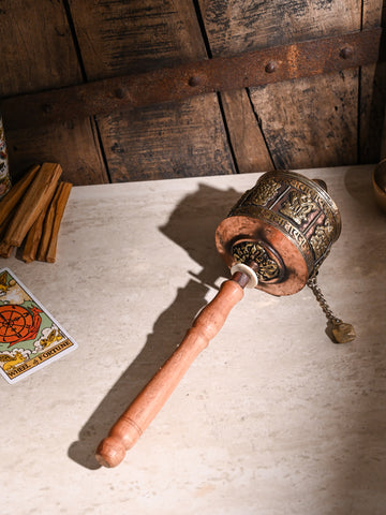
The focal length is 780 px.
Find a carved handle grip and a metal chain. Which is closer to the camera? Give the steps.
Carved handle grip: at (168, 377), depth ≈ 62.3 cm
Metal chain: at (322, 300), depth ≈ 71.2 cm
Comparison: 62.3 < 71.2
Closer: carved handle grip
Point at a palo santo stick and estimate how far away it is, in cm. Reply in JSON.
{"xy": [58, 221], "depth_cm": 79.6}
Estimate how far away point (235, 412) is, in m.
0.652
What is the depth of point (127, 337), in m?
0.702
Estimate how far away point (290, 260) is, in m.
0.662
